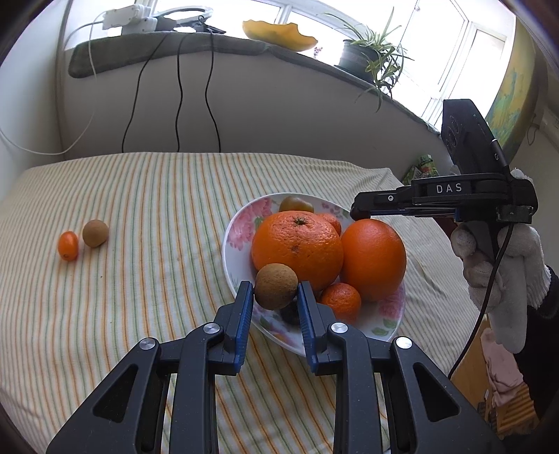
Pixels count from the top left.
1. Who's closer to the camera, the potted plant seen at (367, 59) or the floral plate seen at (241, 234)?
The floral plate.
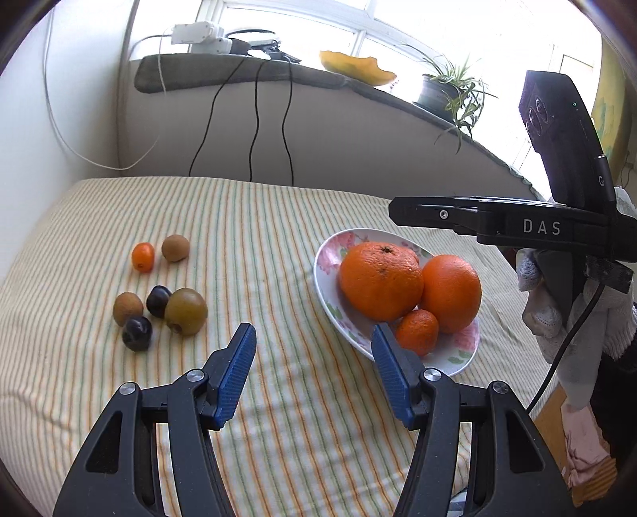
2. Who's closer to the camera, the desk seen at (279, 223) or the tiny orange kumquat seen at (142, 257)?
The tiny orange kumquat.
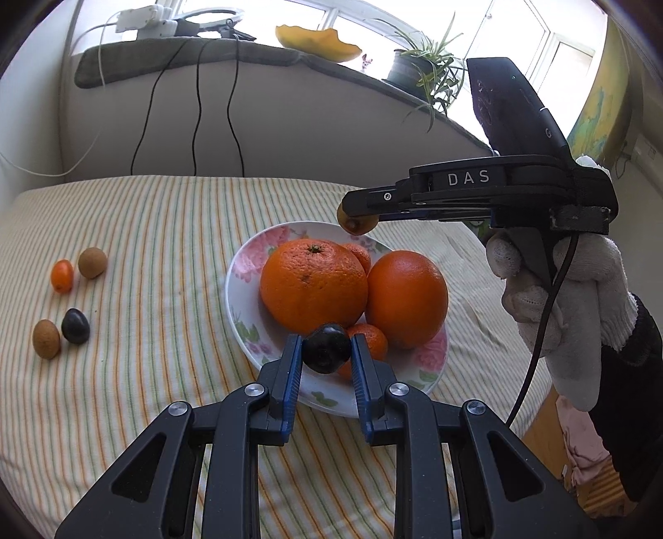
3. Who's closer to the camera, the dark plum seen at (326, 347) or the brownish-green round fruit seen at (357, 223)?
The dark plum.
